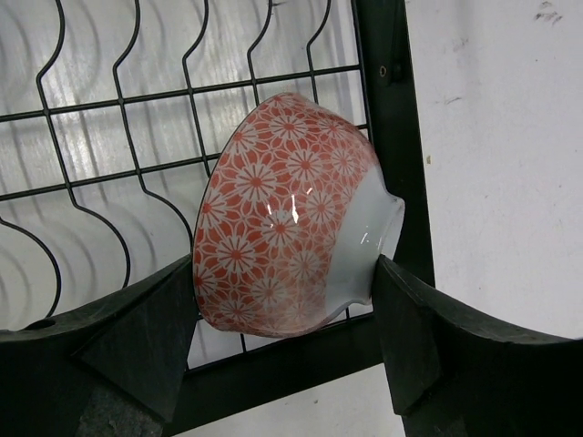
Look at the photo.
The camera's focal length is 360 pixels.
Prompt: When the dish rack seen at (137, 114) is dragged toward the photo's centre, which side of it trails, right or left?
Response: left

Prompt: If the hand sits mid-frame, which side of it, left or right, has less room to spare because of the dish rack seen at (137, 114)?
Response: left

